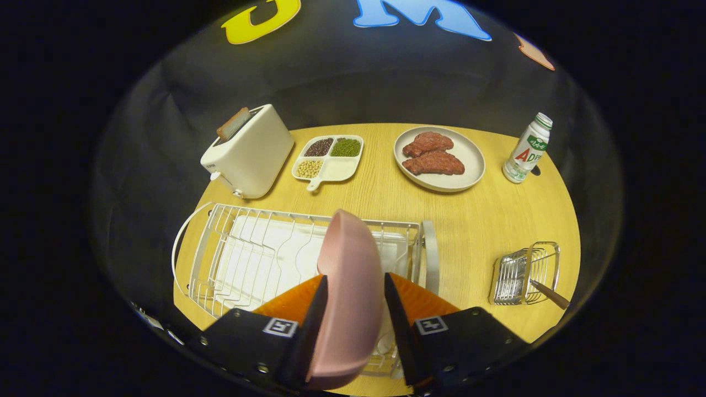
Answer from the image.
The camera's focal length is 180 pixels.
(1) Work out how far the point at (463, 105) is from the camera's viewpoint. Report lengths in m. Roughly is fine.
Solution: Approx. 0.36 m
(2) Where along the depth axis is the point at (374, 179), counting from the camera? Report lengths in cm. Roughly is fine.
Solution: Approx. 35 cm
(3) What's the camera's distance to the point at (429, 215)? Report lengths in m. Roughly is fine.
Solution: Approx. 0.29 m
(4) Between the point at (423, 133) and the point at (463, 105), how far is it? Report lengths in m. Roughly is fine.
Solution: Approx. 0.18 m
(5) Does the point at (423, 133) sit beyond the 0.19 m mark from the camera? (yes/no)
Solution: Yes
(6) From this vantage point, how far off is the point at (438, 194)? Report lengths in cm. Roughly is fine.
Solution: Approx. 31 cm
